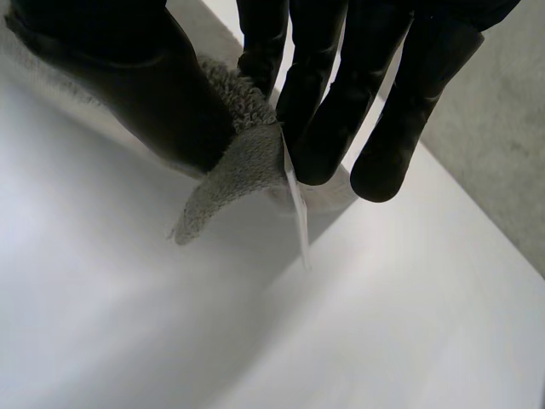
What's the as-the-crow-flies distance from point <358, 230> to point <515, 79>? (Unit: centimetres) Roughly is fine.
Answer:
38
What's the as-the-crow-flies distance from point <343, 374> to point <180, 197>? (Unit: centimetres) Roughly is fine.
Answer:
20
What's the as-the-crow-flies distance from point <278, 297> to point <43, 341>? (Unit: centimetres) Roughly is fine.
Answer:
17
